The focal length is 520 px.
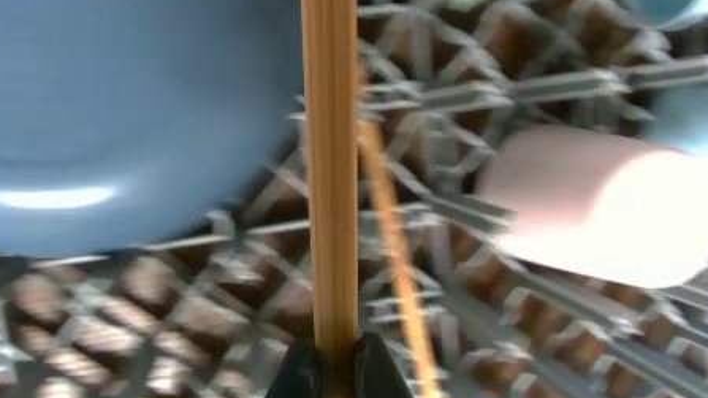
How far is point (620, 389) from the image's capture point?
0.337m

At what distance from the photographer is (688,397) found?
0.860 ft

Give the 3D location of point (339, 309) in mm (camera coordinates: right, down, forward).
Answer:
(-3, 19, 88)

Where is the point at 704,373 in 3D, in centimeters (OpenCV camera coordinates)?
(22.6, 11.2, 33.9)

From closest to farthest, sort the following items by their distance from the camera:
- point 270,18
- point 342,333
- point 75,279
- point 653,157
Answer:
point 342,333, point 270,18, point 653,157, point 75,279

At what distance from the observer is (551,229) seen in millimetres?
228

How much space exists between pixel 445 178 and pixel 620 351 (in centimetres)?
14.9

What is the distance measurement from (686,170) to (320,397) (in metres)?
0.188

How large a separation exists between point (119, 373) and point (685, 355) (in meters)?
0.349

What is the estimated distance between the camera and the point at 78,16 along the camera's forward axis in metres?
0.160

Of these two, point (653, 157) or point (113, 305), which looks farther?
point (113, 305)

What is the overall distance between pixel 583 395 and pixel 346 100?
24.7 cm

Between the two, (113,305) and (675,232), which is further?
(113,305)

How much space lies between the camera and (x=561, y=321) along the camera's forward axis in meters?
0.310

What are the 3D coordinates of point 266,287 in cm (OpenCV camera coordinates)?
(-4.8, 4.9, 28.4)

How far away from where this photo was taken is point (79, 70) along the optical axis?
0.532 feet

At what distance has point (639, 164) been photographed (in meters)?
0.202

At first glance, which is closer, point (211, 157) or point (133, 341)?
point (211, 157)

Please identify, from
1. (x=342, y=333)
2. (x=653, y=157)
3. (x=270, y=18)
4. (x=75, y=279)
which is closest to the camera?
(x=342, y=333)

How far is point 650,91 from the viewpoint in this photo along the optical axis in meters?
0.309

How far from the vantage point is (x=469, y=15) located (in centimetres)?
28.2

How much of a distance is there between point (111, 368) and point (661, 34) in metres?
0.372

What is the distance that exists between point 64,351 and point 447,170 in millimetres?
224
